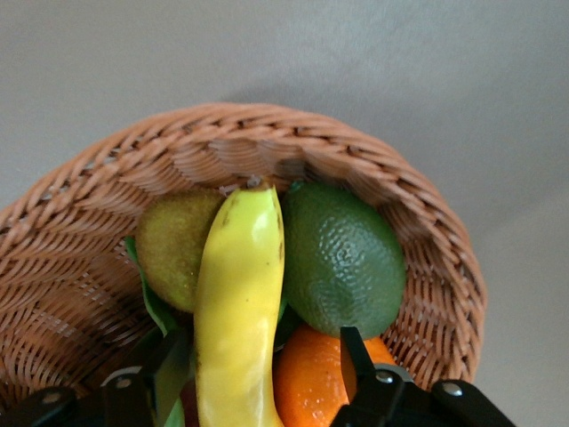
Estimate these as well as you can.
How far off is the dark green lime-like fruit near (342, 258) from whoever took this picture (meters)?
It's 0.151 meters away.
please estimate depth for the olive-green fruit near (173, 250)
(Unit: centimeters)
15.9 centimeters from the camera.
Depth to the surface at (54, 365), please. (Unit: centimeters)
The camera is 22.9 centimeters from the surface at (54, 365).
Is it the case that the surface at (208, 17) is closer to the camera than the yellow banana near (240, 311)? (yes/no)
no
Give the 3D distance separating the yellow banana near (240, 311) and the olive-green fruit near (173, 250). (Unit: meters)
roughly 0.046 meters
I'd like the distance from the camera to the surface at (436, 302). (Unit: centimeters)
Looks like 17.9 centimeters.
